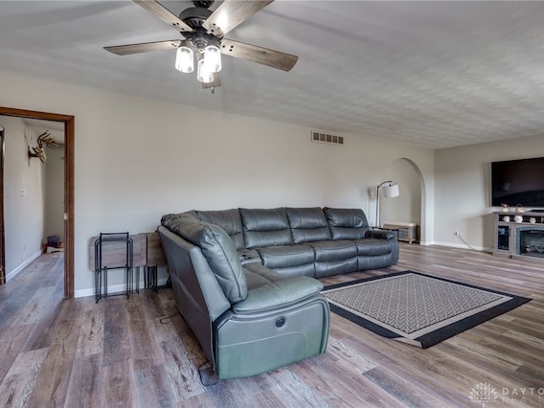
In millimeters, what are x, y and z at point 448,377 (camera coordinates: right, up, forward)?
(1138, -1121, 1809)

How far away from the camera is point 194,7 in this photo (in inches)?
71.4

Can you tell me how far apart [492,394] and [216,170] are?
12.2 ft

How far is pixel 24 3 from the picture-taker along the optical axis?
1864 millimetres

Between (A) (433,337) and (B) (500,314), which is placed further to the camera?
(B) (500,314)

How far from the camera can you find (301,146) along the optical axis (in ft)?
16.8

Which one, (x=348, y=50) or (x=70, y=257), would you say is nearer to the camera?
(x=348, y=50)

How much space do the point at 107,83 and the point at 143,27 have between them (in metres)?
1.37

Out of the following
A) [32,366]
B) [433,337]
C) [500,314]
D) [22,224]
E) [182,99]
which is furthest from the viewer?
[22,224]

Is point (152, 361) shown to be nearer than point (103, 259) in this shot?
Yes

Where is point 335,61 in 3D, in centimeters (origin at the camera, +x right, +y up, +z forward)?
(61, 136, 267)

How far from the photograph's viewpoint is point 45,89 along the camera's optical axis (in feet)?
10.2

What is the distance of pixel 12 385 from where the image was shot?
5.55ft

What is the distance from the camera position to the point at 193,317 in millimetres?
2125

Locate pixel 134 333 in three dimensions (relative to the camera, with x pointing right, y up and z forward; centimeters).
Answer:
(-118, -111, 238)

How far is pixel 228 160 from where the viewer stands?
4.34 meters

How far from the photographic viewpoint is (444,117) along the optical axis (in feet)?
14.5

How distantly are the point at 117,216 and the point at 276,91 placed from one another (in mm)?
2545

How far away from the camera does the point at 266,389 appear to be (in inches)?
66.6

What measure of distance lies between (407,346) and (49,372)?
2565mm

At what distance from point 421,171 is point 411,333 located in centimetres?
554

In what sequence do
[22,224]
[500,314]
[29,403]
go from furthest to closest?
[22,224], [500,314], [29,403]

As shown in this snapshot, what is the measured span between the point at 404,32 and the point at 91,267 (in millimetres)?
3879
